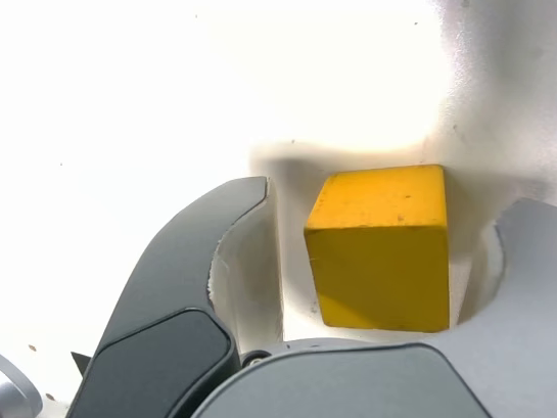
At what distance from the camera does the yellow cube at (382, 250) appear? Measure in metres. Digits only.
0.115
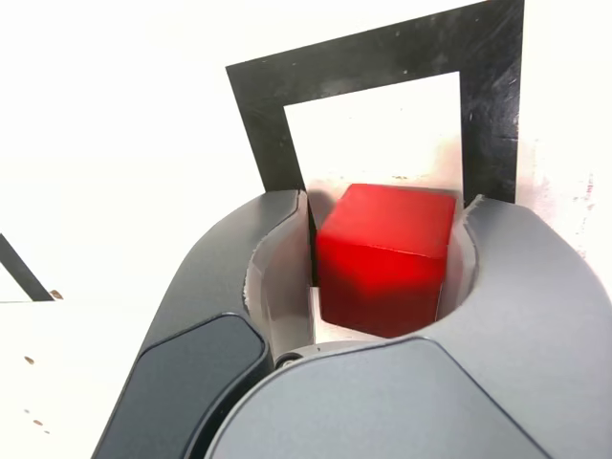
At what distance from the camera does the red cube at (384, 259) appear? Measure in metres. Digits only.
0.111
